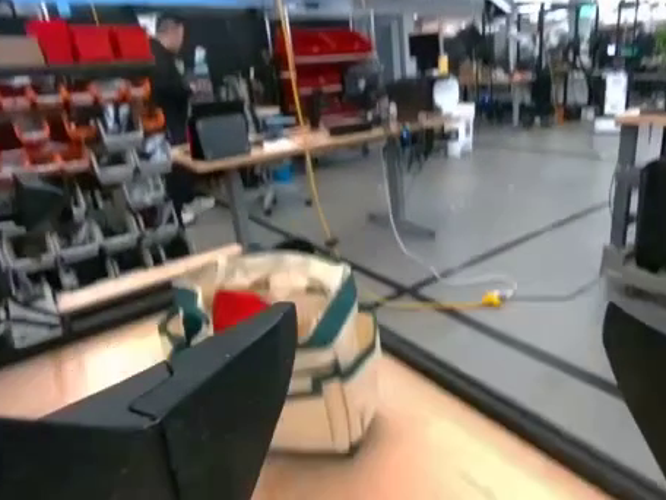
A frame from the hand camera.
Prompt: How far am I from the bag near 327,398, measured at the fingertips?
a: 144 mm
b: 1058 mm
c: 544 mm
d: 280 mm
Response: d

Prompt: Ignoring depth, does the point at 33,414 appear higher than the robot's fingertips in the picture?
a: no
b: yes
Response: a

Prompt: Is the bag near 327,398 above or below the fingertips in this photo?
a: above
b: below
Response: b

